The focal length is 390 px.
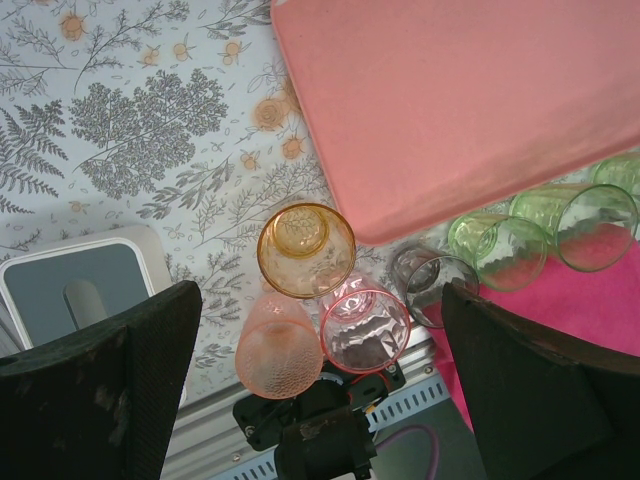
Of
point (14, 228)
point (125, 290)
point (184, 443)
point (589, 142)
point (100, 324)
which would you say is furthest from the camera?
point (184, 443)

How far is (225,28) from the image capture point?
360 mm

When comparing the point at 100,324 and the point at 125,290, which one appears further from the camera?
the point at 125,290

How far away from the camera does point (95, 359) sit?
3.16 inches

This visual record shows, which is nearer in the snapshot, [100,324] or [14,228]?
[100,324]

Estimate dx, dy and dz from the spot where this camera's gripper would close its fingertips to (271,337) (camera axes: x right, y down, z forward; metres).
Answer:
(-0.040, 0.066, 0.193)

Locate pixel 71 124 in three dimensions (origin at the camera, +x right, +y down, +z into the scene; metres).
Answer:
(-0.230, -0.109, 0.364)

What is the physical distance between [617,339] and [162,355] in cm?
51.7

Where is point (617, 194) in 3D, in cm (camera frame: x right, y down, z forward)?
(27.5, -4.2, 35.3)

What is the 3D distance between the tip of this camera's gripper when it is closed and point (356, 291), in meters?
0.197

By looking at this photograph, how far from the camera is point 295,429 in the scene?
35.8 centimetres

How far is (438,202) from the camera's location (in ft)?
1.388

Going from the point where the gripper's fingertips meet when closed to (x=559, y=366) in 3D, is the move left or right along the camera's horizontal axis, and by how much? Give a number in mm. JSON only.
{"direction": "right", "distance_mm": 45}

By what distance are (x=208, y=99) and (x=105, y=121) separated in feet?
0.324

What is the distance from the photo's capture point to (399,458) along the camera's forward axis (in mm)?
500

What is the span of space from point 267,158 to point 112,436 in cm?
33.2

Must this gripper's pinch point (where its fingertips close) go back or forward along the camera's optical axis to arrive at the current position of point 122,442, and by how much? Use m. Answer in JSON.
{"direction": "back", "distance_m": 0.058}

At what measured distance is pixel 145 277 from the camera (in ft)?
1.142

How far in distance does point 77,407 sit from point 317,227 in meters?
0.345

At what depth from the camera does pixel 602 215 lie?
38.3 cm

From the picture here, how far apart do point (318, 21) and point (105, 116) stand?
0.220 metres

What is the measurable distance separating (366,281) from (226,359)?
190mm

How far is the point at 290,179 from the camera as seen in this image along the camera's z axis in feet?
1.316

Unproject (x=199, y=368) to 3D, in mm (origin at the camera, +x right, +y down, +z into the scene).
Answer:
(-132, 144, 440)

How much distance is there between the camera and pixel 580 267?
0.366 meters

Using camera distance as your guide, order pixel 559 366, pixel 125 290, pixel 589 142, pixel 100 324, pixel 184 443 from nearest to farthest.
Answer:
pixel 559 366, pixel 100 324, pixel 125 290, pixel 589 142, pixel 184 443

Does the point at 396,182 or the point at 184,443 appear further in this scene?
the point at 184,443
